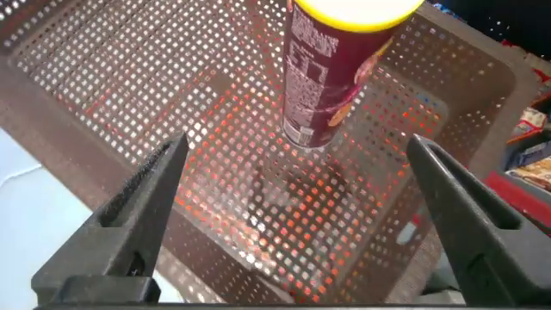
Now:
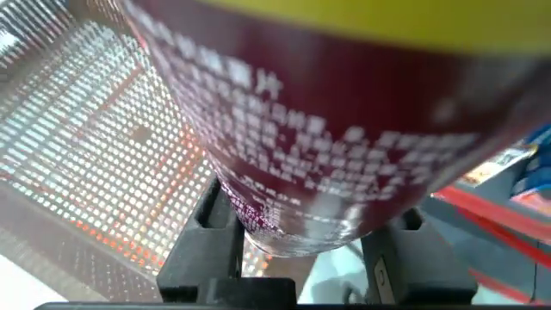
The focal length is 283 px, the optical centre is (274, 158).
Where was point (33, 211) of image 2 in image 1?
[102, 151]
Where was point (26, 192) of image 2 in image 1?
[93, 127]
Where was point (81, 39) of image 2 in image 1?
out of view
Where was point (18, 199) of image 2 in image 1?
[87, 134]
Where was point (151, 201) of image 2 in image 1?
[228, 163]
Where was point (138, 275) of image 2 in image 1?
[210, 242]
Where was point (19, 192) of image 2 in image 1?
[85, 124]
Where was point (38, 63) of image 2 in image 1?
out of view
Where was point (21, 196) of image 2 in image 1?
[90, 132]
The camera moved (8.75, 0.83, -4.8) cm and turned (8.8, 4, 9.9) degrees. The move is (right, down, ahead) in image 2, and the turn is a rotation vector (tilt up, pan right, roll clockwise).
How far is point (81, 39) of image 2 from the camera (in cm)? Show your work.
In image 1: out of view, so can't triangulate
Depth by eye ~ 43.3 cm
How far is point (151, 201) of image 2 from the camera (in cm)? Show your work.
In image 1: (228, 163)
Lens distortion: small
Corrected for the turn = (228, 163) rotated by (-8.8, -4, -9.9) degrees = (212, 217)
Shift in x = 212 - 151 = 61 px
Pixels from centre = 212 - 274 = -62 px
Depth = (focal length * move right - pixels from centre * move ahead) / shift = (283 * 8.75 - (-62) * (-4.8)) / 61 = (2476.25 - 297.6) / 61 = 2178.65 / 61 = 35.7 cm
